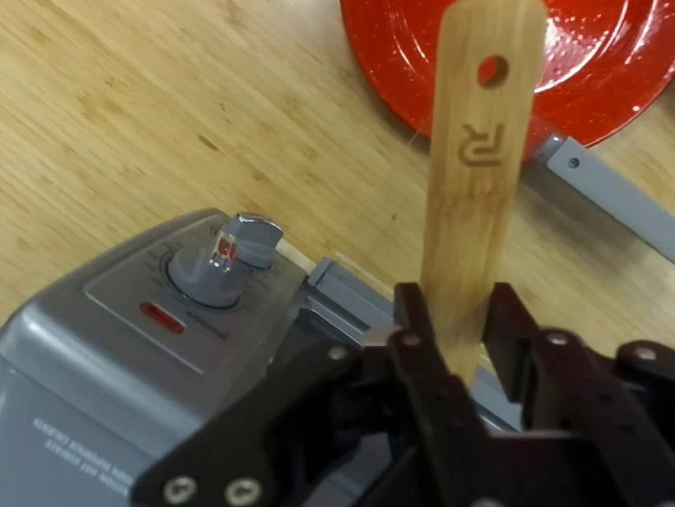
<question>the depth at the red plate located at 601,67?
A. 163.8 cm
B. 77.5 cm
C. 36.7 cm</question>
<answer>C</answer>
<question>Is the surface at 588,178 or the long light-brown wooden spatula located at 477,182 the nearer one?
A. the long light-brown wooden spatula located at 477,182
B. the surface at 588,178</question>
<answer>A</answer>
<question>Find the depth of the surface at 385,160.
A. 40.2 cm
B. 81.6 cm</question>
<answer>A</answer>
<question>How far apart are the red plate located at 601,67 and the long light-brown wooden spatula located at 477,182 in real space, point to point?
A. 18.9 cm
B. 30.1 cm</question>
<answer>B</answer>
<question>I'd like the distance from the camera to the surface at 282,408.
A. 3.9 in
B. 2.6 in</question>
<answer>A</answer>
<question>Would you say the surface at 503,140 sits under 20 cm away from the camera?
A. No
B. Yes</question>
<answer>B</answer>
